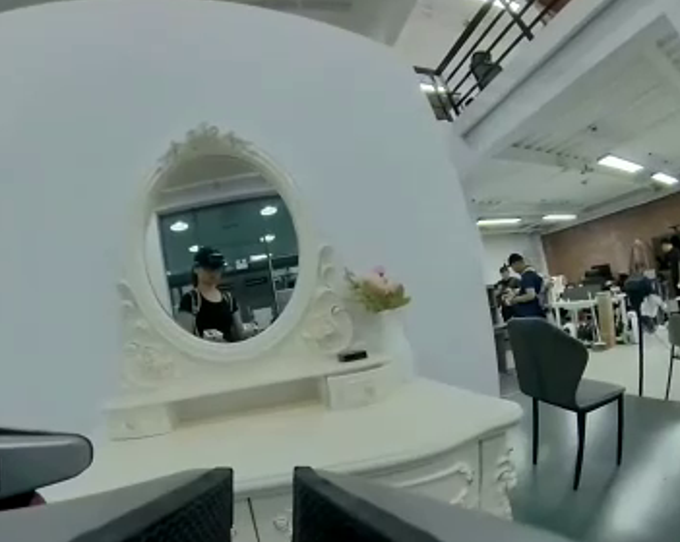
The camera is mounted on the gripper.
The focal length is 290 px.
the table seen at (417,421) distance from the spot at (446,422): 54 mm
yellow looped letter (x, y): not in view
